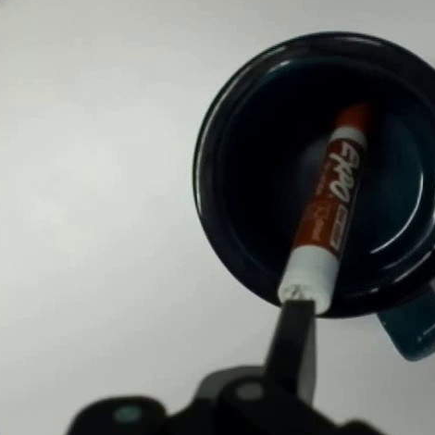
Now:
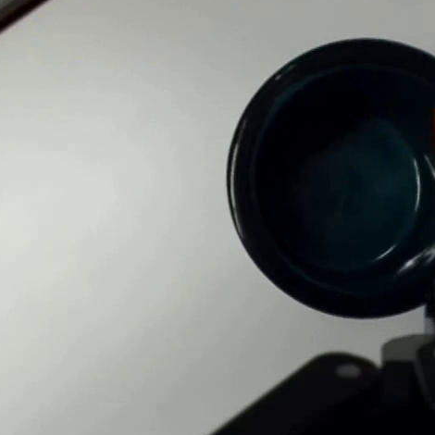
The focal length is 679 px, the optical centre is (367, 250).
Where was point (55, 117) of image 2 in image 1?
[69, 64]
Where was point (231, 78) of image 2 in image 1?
[243, 47]
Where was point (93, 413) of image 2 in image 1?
[66, 353]
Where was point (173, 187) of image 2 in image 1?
[171, 149]
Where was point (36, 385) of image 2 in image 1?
[19, 317]
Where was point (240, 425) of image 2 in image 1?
on the gripper
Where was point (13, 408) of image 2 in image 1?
out of view
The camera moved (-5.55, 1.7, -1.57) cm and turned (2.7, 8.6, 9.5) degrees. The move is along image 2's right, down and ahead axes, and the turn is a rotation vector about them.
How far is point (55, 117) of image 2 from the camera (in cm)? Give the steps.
Match in image 1: (69, 64)
Lens distortion: small
Corrected for the turn = (69, 64) rotated by (-2.7, -8.6, -9.5) degrees = (-85, 148)
Parallax in x = -85 - 55 = -140 px
Pixels from centre = -85 - 367 = -452 px
Depth = (focal length * move right - pixels from centre * move ahead) / parallax = (679 * (-5.55) - (-452) * (-1.57)) / (-140) = (-3768.45 - 709.64) / (-140) = -4478.09 / (-140) = 32.0 cm
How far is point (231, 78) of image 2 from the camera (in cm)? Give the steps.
Match in image 1: (243, 47)
Lens distortion: small
Corrected for the turn = (243, 47) rotated by (-2.7, -8.6, -9.5) degrees = (106, 106)
Parallax in x = 106 - 231 = -125 px
Pixels from centre = 106 - 367 = -261 px
Depth = (focal length * move right - pixels from centre * move ahead) / parallax = (679 * (-5.55) - (-261) * (-1.57)) / (-125) = (-3768.45 - 409.77) / (-125) = -4178.22 / (-125) = 33.4 cm
